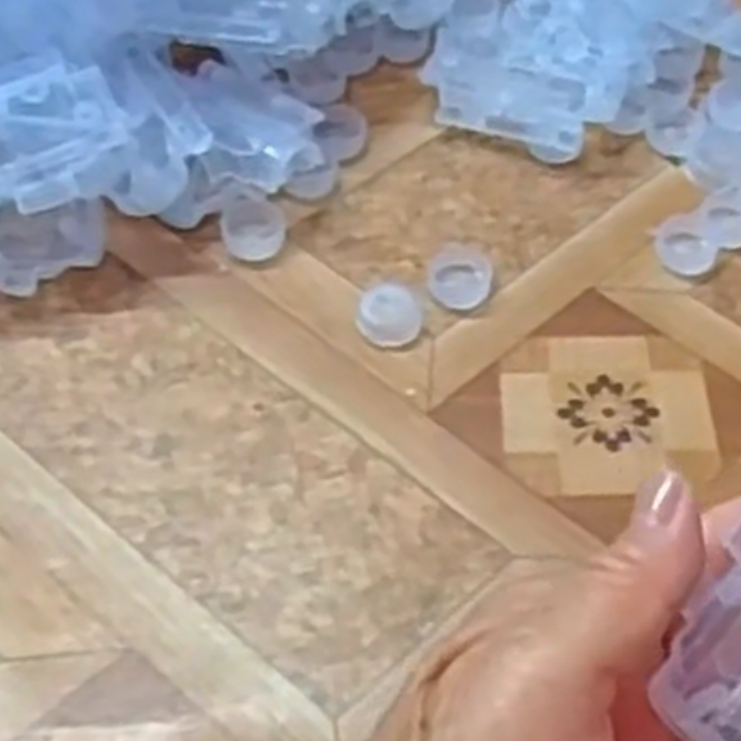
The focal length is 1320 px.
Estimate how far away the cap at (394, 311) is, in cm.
40.7
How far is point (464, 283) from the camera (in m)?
0.417
